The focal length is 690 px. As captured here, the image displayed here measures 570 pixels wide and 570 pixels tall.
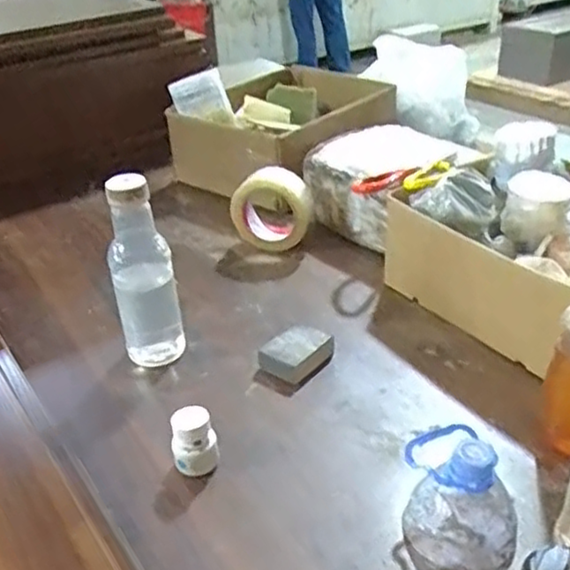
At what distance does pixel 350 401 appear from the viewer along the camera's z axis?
0.690m

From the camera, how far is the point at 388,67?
1.135 m

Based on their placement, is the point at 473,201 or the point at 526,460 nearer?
the point at 526,460

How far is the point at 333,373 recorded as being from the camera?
72.6 cm

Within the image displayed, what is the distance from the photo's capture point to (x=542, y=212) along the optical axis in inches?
28.84

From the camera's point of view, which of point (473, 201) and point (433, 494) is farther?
point (473, 201)

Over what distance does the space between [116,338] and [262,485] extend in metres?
0.266

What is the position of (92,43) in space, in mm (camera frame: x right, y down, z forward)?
(-287, -360, 1044)

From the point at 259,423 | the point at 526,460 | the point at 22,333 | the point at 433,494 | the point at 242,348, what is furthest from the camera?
the point at 22,333

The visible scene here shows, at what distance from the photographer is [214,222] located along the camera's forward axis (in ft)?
3.539

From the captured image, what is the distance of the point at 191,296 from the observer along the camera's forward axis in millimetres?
861

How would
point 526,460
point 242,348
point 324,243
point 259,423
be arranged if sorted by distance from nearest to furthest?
point 526,460 → point 259,423 → point 242,348 → point 324,243

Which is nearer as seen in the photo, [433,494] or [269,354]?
[433,494]

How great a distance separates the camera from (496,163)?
84.0 cm

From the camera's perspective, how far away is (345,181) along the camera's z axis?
35.24 inches

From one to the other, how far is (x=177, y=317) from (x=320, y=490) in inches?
10.21

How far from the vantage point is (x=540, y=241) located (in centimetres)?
74.9

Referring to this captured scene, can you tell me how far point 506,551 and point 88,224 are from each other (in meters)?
0.735

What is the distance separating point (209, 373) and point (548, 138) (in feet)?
1.552

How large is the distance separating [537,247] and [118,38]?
670mm

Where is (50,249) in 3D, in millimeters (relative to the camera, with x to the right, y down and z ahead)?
(-342, -52, 1020)

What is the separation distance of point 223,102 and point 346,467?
0.625 metres

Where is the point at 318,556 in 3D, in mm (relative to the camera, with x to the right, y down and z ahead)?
(27, 218, 554)
